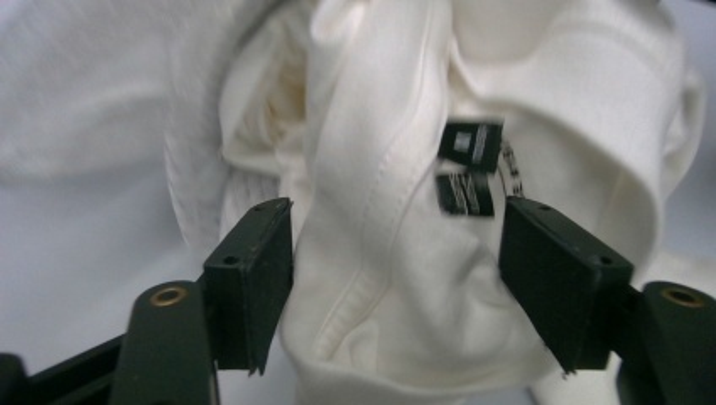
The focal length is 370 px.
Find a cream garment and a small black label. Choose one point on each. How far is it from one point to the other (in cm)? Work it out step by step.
Cream garment: at (357, 98), depth ≈ 8.7 cm
Small black label: at (470, 142), depth ≈ 9.7 cm
Gap across the image ≈ 3.1 cm
Depth gap = 9.7 − 8.7 = 1.0 cm
Total distance = √(gap across the image² + depth gap²) = √(3.1² + 1.0²) = 3.3 cm
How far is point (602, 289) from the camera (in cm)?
6.3
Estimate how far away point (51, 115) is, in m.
0.192
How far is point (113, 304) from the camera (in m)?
0.136
